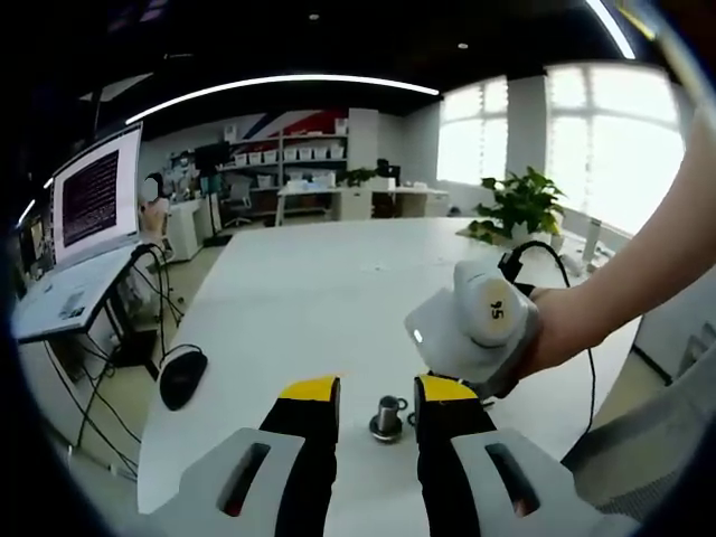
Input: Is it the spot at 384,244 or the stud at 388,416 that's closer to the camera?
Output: The stud at 388,416
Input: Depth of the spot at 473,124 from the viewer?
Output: 3.05 meters
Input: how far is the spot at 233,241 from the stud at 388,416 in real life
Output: 0.93 meters
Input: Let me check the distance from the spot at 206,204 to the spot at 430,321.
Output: 4.19 meters
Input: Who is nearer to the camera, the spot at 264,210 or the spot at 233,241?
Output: The spot at 233,241
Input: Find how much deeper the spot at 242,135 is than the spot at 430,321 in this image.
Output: 4.04 meters
